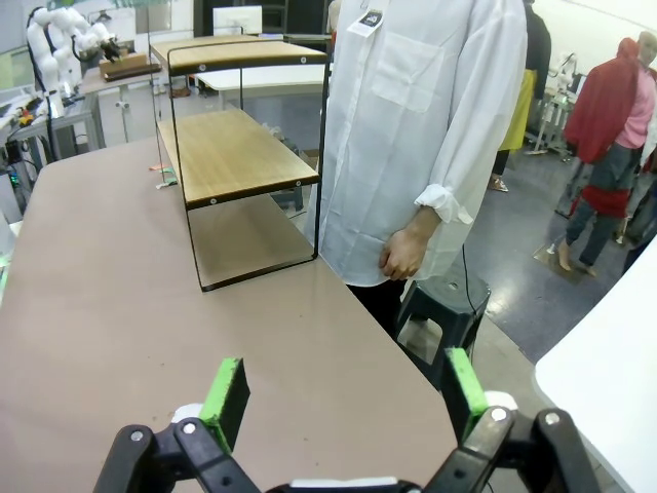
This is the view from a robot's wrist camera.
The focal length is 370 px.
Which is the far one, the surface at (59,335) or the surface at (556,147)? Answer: surface at (556,147)
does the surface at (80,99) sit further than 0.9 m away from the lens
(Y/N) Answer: Y
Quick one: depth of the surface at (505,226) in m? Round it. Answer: 2.4
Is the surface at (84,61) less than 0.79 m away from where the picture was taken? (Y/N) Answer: N
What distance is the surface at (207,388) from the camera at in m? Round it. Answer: 0.4
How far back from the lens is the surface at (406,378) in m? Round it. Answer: 0.5
